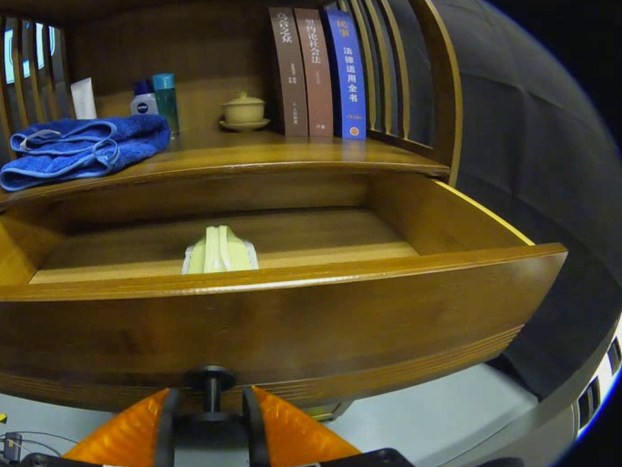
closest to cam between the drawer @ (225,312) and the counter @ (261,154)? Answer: the drawer
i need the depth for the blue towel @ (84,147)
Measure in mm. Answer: 230 millimeters
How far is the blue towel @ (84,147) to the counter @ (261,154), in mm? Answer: 187 millimeters
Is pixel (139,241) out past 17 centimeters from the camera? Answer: yes
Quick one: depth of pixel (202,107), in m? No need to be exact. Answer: 0.50 meters
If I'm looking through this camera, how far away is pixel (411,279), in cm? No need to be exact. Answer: 13 centimeters
